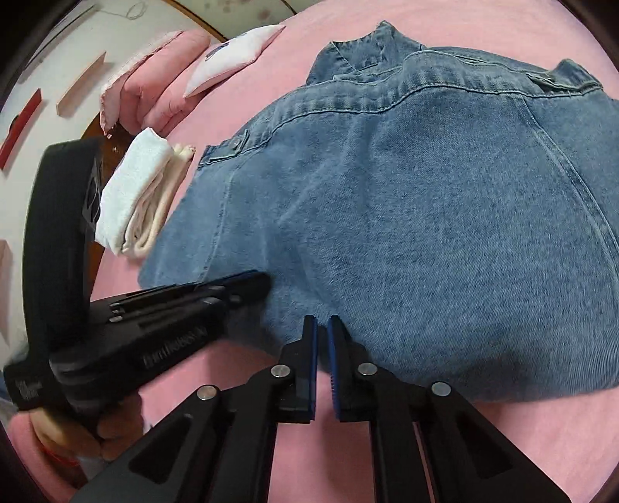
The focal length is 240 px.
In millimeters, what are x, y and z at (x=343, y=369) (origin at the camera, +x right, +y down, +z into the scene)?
(12, 41, 82)

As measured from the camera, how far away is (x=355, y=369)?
7.8 centimetres

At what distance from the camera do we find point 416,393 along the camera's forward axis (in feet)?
0.221

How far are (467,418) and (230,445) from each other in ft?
0.225

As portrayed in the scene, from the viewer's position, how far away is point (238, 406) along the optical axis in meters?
0.061

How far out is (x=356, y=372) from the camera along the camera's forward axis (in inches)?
3.01

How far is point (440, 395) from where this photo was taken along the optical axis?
0.061 m

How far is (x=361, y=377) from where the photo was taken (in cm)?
7.3

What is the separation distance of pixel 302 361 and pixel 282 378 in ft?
0.048

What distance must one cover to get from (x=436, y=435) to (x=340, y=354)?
5.0 cm

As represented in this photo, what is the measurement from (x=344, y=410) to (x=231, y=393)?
3.8 cm

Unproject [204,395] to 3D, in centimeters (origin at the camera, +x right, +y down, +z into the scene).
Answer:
(-3.5, 4.4, 6.3)

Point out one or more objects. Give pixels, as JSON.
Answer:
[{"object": "folded white cloth", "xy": [132, 197]}, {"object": "denim garment", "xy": [406, 217]}]

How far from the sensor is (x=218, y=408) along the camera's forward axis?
0.195 ft

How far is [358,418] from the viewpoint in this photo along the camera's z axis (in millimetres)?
66
